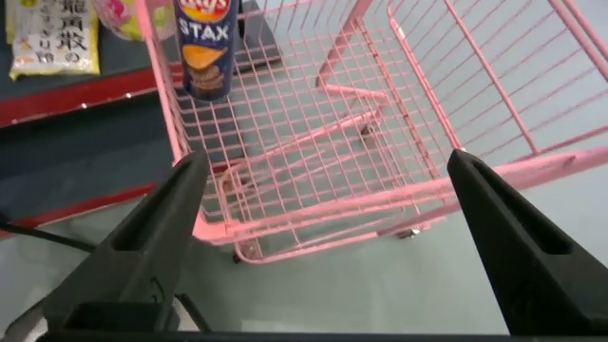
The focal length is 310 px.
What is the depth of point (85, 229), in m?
0.933
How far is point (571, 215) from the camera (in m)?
1.168
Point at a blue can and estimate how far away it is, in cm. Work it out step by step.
Position in the image: (206, 47)
Edges: (180, 50), (234, 50)
Size in the image = 234 − 180 = 54 px
True size ≈ 5.9 cm
Distance = focal length × true size / size in the image = 310 × 5.9 / 54 = 33.9 cm
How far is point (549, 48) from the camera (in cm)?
135.2
